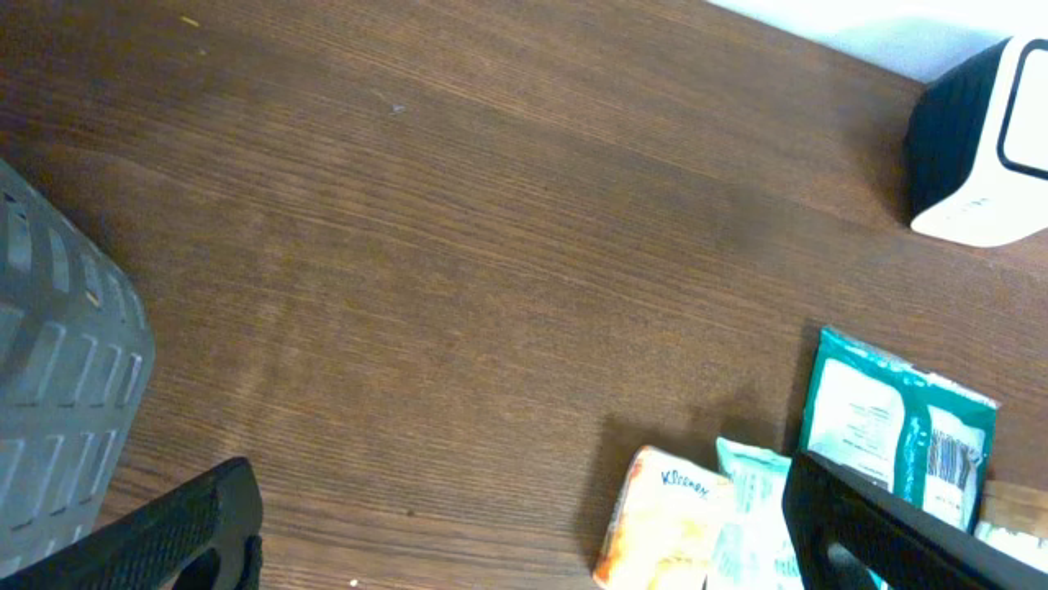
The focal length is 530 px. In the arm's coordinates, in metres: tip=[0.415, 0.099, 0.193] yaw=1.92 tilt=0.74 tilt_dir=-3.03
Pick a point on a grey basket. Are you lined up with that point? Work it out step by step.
Grey basket: pixel (77, 351)
Where the gripper would land if lowered straight down: (442, 453)
Offset right in the image ~ -0.135 m
Offset up in the image ~ 0.036 m
Image right, in the arm's axes = (cos(yaw), sin(yaw)) = (cos(1.92), sin(1.92)) = (-0.342, 0.940)
Image up, in the arm's axes = (-sin(yaw), cos(yaw)) = (-0.940, -0.342)
Move = offset right * image right + offset up * image up = -0.135 * (-0.342, 0.940) + 0.036 * (-0.940, -0.342) = (0.012, -0.139) m
Goal = tip + move = (0.415, 0.099) + (0.012, -0.139) = (0.427, -0.040) m
Length of the move = sqrt(0.012**2 + (-0.139)**2) = 0.140 m
Lined up (within 0.02 m)? 0.140 >= 0.02, so no
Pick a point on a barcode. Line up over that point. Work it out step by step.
Barcode: pixel (952, 456)
Where the gripper would land if lowered straight down: (442, 453)
Offset right in the image ~ 0.328 m
Offset up in the image ~ -0.002 m
Image right, in the arm's axes = (cos(yaw), sin(yaw)) = (cos(1.92), sin(1.92)) = (-0.342, 0.940)
Image up, in the arm's axes = (-sin(yaw), cos(yaw)) = (-0.940, -0.342)
Move = offset right * image right + offset up * image up = 0.328 * (-0.342, 0.940) + (-0.002) * (-0.940, -0.342) = (-0.110, 0.309) m
Goal = tip + move = (0.415, 0.099) + (-0.110, 0.309) = (0.305, 0.408) m
Length of the move = sqrt((-0.110)**2 + 0.309**2) = 0.328 m
Lined up to begin with (within 0.02 m)? 0.328 >= 0.02, so no
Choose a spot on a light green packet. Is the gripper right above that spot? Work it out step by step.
Light green packet: pixel (896, 423)
Where the gripper would land if lowered straight down: (442, 453)
Offset right in the image ~ 0.291 m
Offset up in the image ~ 0.019 m
Image right, in the arm's axes = (cos(yaw), sin(yaw)) = (cos(1.92), sin(1.92)) = (-0.342, 0.940)
Image up, in the arm's axes = (-sin(yaw), cos(yaw)) = (-0.940, -0.342)
Move = offset right * image right + offset up * image up = 0.291 * (-0.342, 0.940) + 0.019 * (-0.940, -0.342) = (-0.117, 0.267) m
Goal = tip + move = (0.415, 0.099) + (-0.117, 0.267) = (0.298, 0.366) m
Length of the move = sqrt((-0.117)**2 + 0.267**2) = 0.292 m
Lined up (within 0.02 m)? 0.292 >= 0.02, so no
